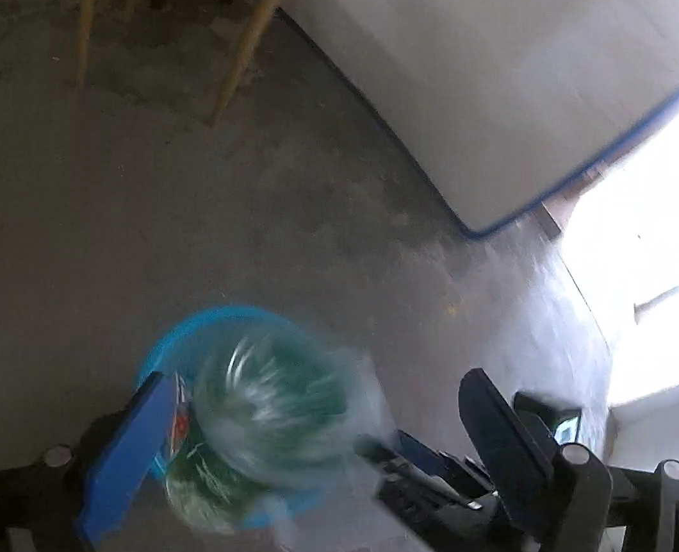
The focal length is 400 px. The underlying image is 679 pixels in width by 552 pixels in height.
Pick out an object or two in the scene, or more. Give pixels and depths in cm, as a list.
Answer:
- concrete floor [60,249]: 54.1 cm
- blue basket [214,322]: 43.3 cm

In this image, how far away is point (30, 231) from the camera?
1.700 feet

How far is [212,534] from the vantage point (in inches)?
19.06

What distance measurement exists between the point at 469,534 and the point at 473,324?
2.845 feet

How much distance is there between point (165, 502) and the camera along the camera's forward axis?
473 mm

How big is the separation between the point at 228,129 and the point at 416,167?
58.4 cm

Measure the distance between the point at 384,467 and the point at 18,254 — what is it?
2.091 feet

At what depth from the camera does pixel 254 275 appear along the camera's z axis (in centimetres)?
72.0

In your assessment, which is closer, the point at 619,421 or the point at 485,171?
the point at 485,171

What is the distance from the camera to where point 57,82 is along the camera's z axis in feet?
2.113

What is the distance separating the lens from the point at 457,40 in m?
0.904

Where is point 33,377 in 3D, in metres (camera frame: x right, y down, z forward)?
(-0.453, 0.155, 0.442)

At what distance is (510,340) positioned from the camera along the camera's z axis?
1.049 metres

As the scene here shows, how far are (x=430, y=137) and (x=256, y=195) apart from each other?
0.578 metres

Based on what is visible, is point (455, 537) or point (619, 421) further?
point (619, 421)

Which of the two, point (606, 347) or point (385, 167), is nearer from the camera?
point (385, 167)

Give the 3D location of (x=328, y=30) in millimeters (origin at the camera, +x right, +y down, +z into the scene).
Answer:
(-27, -807, 1117)

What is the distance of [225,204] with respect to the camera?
2.472ft
